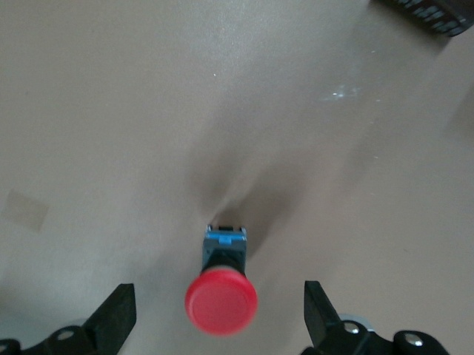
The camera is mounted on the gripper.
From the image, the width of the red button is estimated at 38 millimeters.
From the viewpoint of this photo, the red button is 150 millimeters away.
